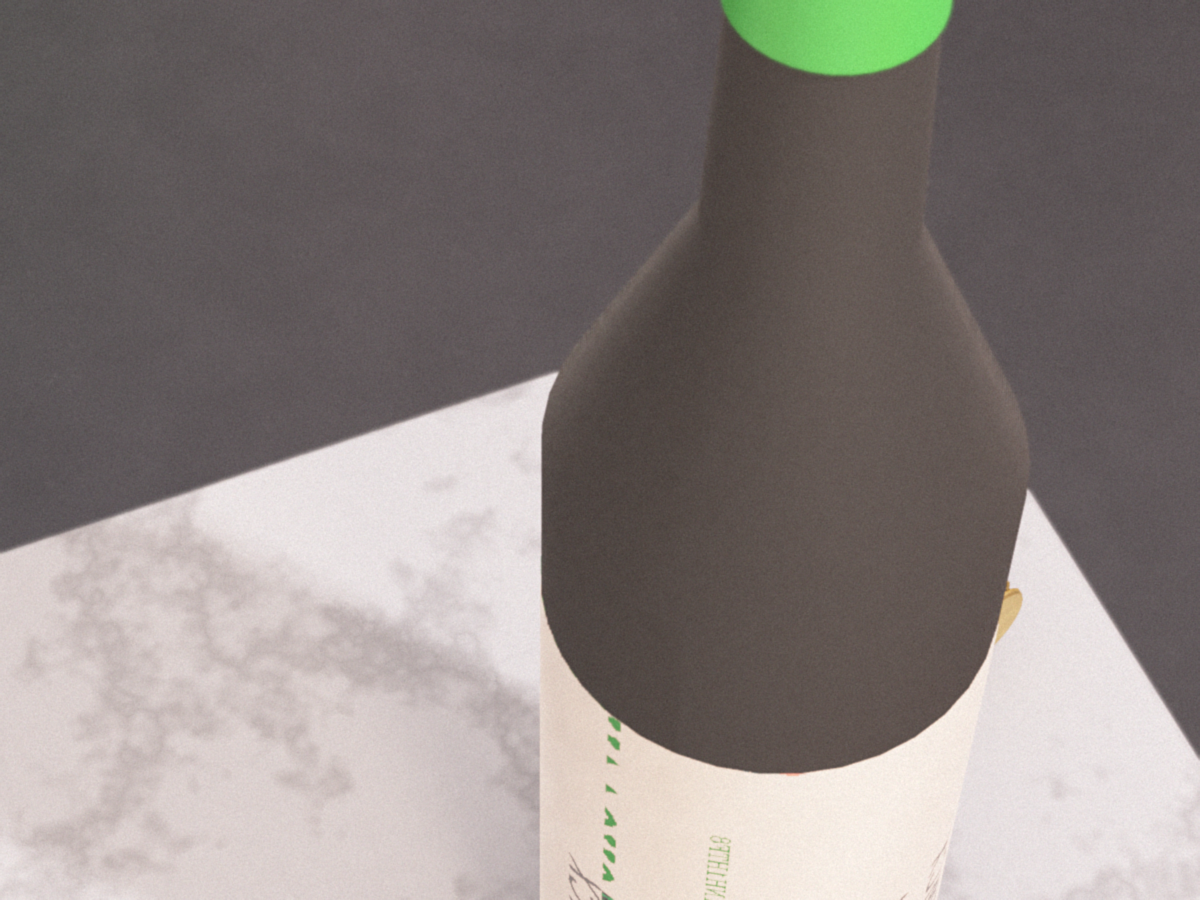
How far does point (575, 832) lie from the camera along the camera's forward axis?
0.520 metres

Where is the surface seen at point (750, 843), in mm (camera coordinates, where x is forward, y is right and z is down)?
(489, 25, 64)

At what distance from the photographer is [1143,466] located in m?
1.760

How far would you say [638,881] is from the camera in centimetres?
51.2

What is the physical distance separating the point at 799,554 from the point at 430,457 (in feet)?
0.881

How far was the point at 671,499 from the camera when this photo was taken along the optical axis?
17.15 inches

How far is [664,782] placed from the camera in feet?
1.579

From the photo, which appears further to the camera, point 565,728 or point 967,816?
point 967,816

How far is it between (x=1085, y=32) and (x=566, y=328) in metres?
0.425

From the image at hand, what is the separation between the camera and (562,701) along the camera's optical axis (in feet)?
1.618

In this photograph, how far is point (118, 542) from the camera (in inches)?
26.66

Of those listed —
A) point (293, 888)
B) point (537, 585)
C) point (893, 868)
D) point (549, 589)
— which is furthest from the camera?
point (537, 585)

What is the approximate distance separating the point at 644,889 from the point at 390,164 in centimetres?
141.0

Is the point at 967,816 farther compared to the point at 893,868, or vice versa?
the point at 967,816

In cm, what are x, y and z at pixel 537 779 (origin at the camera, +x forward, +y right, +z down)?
(64.2, -1.3, 7.1)

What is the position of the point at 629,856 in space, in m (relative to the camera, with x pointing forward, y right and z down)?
(0.507, 0.005, 0.069)

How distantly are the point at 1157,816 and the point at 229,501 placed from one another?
0.719 ft

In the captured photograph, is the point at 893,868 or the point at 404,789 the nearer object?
the point at 893,868

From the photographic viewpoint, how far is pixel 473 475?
2.264 ft

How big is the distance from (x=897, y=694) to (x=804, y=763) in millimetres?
20

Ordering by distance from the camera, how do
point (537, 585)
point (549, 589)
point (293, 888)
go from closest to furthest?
point (549, 589), point (293, 888), point (537, 585)

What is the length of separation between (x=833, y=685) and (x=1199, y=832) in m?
0.213

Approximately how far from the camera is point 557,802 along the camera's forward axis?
20.58 inches
